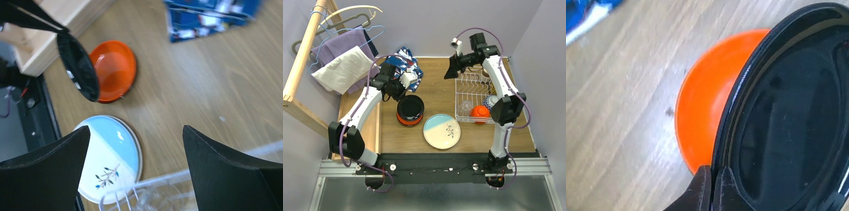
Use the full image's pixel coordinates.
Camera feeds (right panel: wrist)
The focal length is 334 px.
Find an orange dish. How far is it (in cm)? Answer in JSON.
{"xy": [703, 112], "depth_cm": 29.4}
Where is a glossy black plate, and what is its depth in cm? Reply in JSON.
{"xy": [806, 120], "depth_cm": 19.4}
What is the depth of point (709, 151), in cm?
29.8
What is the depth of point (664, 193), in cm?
32.3
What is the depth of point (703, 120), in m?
0.294
